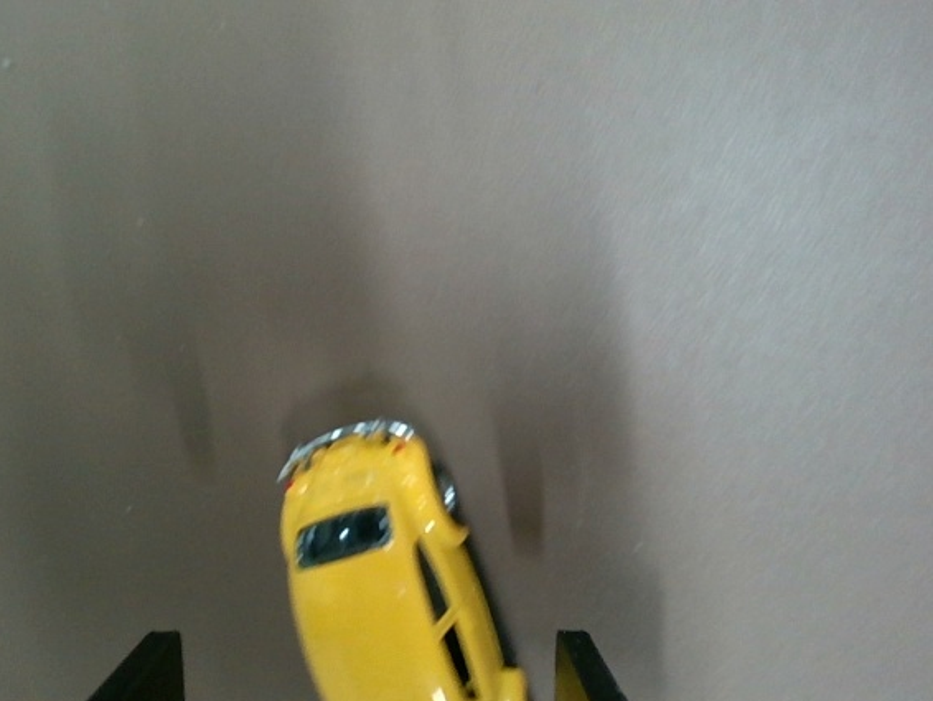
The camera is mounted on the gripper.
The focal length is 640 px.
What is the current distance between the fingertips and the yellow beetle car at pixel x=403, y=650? 0.6 in
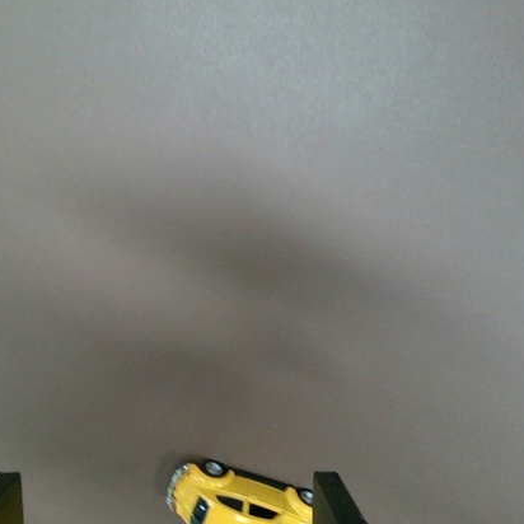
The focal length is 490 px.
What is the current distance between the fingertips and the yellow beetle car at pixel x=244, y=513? 7.0 in
